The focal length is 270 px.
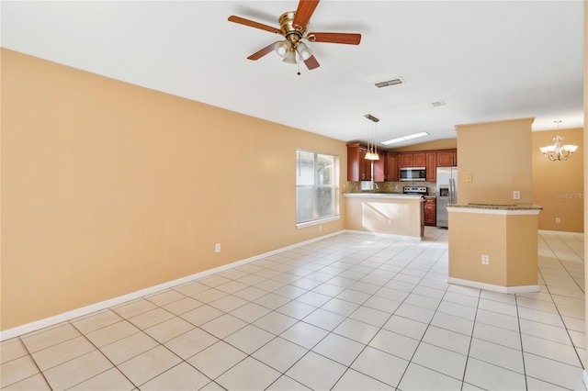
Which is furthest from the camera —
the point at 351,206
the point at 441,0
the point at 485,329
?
the point at 351,206

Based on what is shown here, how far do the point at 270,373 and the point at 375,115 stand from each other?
4.21 m

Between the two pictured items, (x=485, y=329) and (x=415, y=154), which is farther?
(x=415, y=154)

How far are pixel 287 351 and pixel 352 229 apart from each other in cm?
523

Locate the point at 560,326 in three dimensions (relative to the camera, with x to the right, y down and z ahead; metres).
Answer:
(2.42, 1.19, 2.42)

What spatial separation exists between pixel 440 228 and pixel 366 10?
704 centimetres

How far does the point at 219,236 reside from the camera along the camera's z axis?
3912mm

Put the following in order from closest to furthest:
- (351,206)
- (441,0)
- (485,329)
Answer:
(441,0)
(485,329)
(351,206)

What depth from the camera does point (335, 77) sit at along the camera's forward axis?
3.06 m

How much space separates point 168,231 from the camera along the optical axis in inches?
131

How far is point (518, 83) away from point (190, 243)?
4496mm

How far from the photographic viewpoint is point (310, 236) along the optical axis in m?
5.84

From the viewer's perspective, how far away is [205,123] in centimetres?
369

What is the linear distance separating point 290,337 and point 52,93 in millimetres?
3078

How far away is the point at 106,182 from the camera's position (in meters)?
2.79

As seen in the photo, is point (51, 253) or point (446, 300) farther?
point (446, 300)

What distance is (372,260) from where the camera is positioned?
455 cm

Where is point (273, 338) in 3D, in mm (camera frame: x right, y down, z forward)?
(-175, 1211, 2262)

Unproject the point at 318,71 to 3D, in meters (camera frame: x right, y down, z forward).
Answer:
(0.26, -1.35, 2.89)

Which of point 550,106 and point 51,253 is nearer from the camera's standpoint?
point 51,253

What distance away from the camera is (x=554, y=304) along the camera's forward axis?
287cm

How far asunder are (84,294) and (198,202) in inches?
60.6

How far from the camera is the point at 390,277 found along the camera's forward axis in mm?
3695
